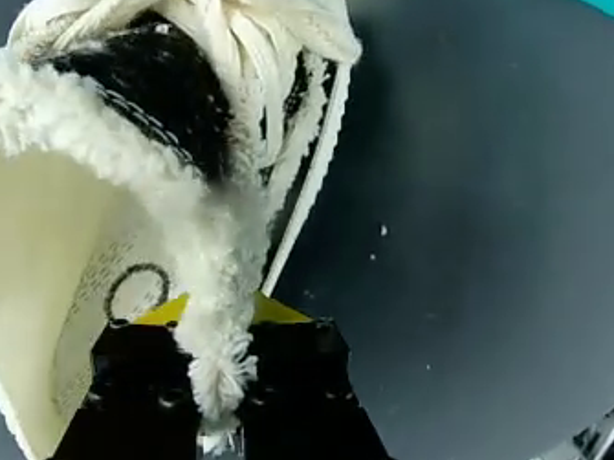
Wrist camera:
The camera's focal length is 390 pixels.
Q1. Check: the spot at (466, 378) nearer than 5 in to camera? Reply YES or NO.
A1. NO.

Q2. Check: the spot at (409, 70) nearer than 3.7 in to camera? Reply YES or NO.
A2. NO.

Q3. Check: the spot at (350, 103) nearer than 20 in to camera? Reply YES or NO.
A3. YES.

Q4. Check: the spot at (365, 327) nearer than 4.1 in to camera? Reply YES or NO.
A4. NO.

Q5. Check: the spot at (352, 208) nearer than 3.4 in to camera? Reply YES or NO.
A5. NO.

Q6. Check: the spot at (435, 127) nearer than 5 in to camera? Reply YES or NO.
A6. NO.

